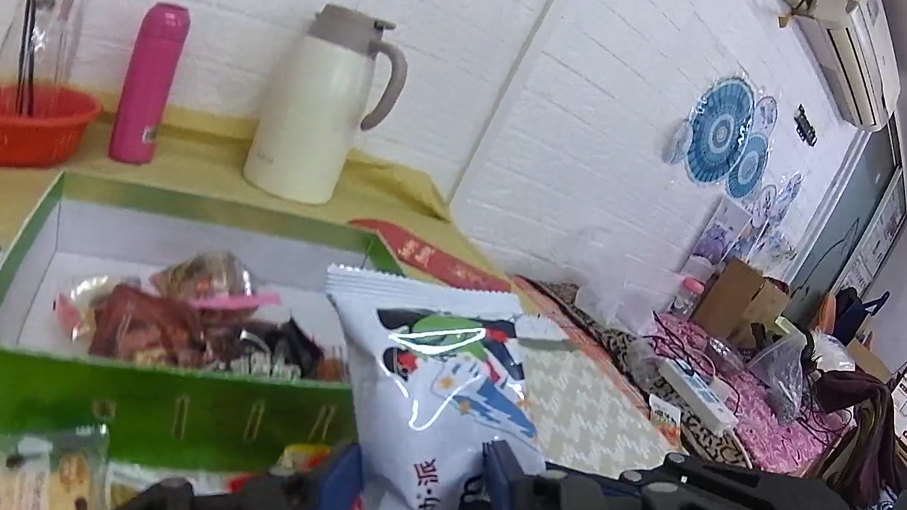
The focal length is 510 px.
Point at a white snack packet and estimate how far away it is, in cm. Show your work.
Pixel: (436, 371)
Opposite edges: (357, 427), (526, 406)
Apparent size = √((526 − 357)² + (427 − 406)²) = 170 px
True size ≈ 5.4 cm
Distance from the camera = focal length × true size / apparent size = 510 × 5.4 / 170 = 16.2 cm
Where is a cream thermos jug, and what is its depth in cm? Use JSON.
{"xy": [316, 99], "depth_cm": 55.7}
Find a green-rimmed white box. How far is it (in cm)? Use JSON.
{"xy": [29, 378], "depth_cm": 15.8}
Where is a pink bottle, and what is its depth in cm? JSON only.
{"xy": [165, 25], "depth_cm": 42.9}
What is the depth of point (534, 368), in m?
0.510
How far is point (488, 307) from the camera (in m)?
0.173
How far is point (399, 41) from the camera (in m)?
0.663
